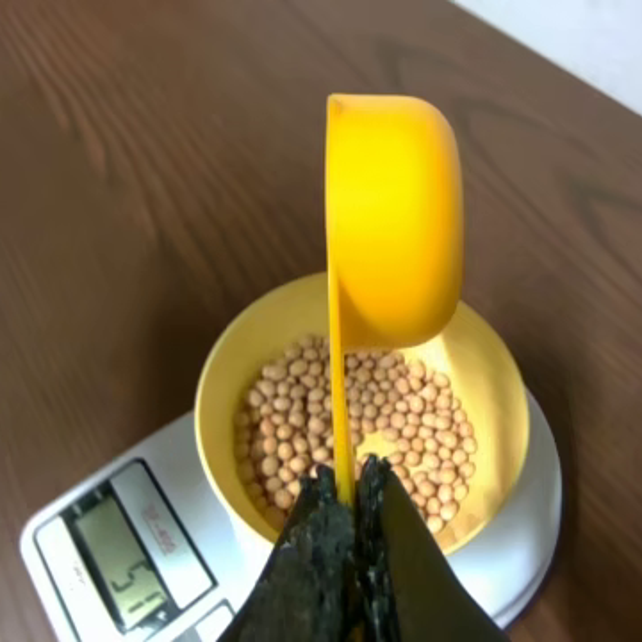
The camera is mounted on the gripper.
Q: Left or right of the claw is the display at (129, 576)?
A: left
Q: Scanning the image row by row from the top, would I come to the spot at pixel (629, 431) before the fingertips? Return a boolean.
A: true
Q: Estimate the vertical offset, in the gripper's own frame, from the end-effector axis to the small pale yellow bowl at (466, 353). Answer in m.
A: down 0.037
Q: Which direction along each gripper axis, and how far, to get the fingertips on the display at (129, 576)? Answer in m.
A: left 0.085, down 0.123, forward 0.098
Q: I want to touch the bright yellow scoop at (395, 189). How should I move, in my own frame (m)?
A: right 0.012, up 0.046, forward 0.046
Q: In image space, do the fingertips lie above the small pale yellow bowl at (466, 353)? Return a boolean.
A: false
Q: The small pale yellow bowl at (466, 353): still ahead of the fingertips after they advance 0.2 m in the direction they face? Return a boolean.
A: false
